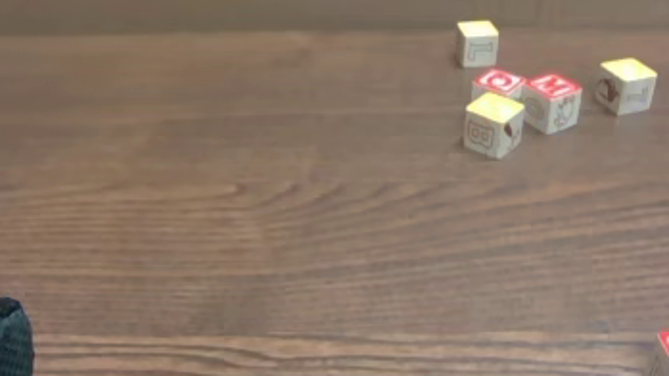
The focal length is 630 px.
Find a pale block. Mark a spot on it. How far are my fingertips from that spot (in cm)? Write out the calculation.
Where the fingertips would meet: pixel (343, 335), depth: about 9.5 cm
Pale block: pixel (549, 93), depth: about 43.6 cm
Forward = object depth - fingertip depth = 43.6 - 9.5 = 34.1 cm
Right of the fingertips: about 14.1 cm
Down from the fingertips: about -4.9 cm
Distance = sqrt(forward^2 + right^2 + down^2) = sqrt(34.1^2 + 14.1^2 + (-4.9)^2) = 37.2 cm
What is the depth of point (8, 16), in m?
0.651
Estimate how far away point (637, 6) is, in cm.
60.1
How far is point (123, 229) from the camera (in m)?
0.369
